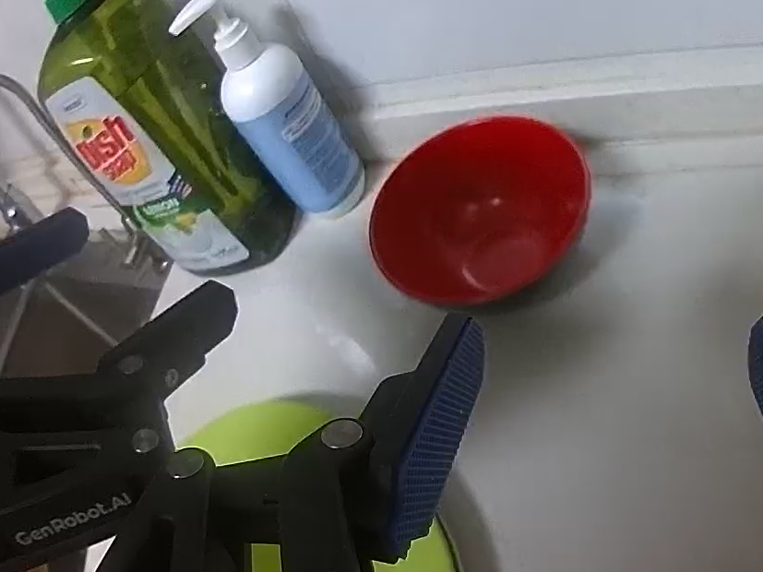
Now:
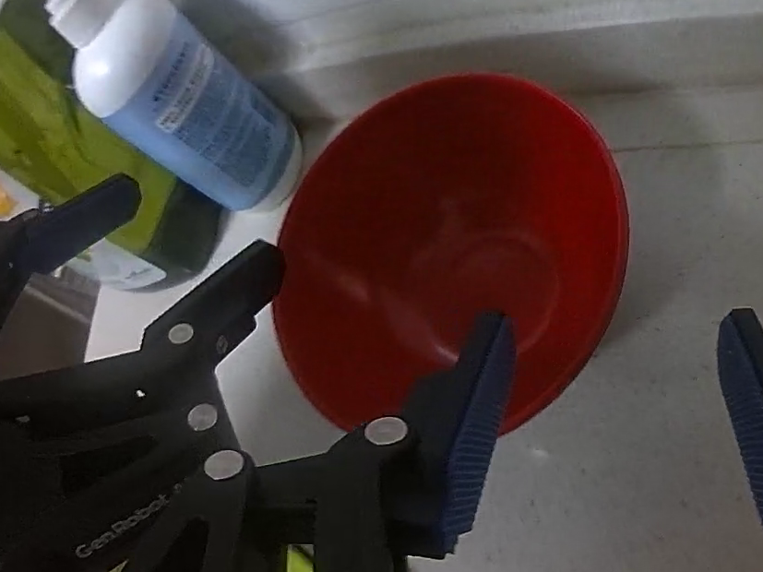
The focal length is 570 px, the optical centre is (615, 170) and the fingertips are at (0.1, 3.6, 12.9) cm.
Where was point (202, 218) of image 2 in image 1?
[279, 218]
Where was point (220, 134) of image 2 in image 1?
[319, 151]
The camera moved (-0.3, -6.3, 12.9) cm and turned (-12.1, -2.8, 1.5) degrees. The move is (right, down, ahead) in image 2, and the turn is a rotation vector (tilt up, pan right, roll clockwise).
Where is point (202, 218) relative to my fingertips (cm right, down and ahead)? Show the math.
Match in image 1: (279, 218)
Lens distortion: too large to triangulate
Depth ≈ 24.8 cm
Right of the camera ≈ -22.3 cm
Down from the camera ≈ 2.6 cm
Offset = (right, down, depth) - fingertips = (-22.3, 2.6, 24.8) - (0.1, 3.6, 12.9) = (-22.4, -1.0, 11.9) cm
Between the fingers? no
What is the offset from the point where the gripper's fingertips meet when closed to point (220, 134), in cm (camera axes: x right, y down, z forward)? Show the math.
Match in image 1: (319, 151)
Lens distortion: too large to triangulate
Depth ≈ 20.9 cm
Right of the camera ≈ -17.6 cm
Down from the camera ≈ -1.6 cm
Offset = (right, down, depth) - fingertips = (-17.6, -1.6, 20.9) - (0.1, 3.6, 12.9) = (-17.7, -5.2, 8.0) cm
Between the fingers? no
